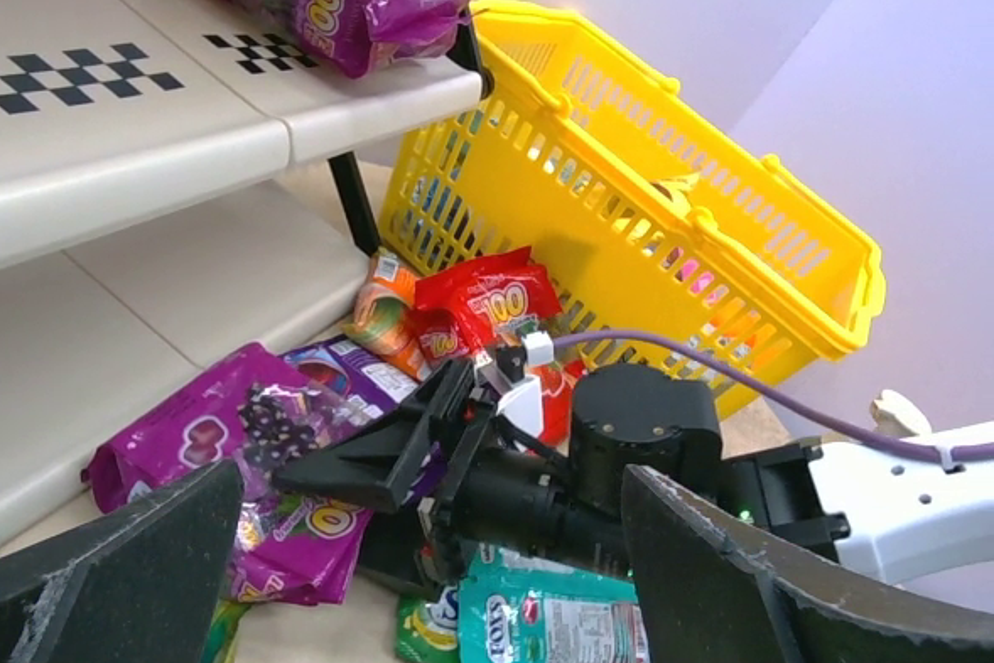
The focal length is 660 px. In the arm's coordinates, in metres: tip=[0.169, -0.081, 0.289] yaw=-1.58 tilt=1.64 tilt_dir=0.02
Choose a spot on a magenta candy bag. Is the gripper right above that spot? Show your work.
Magenta candy bag: at (361, 14)
Going straight down, the gripper lands at: (348, 583)
Gap right in the image ≈ -0.046 m
Gap up in the image ≈ 0.296 m
Image right, in the arm's axes = (cos(yaw), sin(yaw)) = (cos(-1.58), sin(-1.58)) = (-0.009, -1.000)
Image up, in the arm's axes = (-sin(yaw), cos(yaw)) = (1.000, -0.009)
Move = gap right × image right + gap up × image up = -0.046 × (-0.009, -1.000) + 0.296 × (1.000, -0.009) = (0.296, 0.043) m
Goal = tip + move = (0.169, -0.081) + (0.296, 0.043) = (0.465, -0.038) m
Distance to move = √(0.296² + 0.043²) = 0.299 m
Lined up (within 0.02 m)? 0.299 ≥ 0.02, so no
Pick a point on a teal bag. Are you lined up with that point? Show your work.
Teal bag: at (539, 621)
Going straight down, the gripper lands at: (348, 583)
Gap right in the image ≈ 0.187 m
Gap up in the image ≈ 0.108 m (as if seen from straight overhead; perspective puts the point's pixel below the landing spot)
Image right, in the arm's axes = (cos(yaw), sin(yaw)) = (cos(-1.58), sin(-1.58)) = (-0.009, -1.000)
Image up, in the arm's axes = (-sin(yaw), cos(yaw)) = (1.000, -0.009)
Move = gap right × image right + gap up × image up = 0.187 × (-0.009, -1.000) + 0.108 × (1.000, -0.009) = (0.106, -0.188) m
Goal = tip + move = (0.169, -0.081) + (0.106, -0.188) = (0.275, -0.269) m
Distance to move = √(0.106² + (-0.188)²) = 0.216 m
Lined up (within 0.02 m)? 0.216 ≥ 0.02, so no
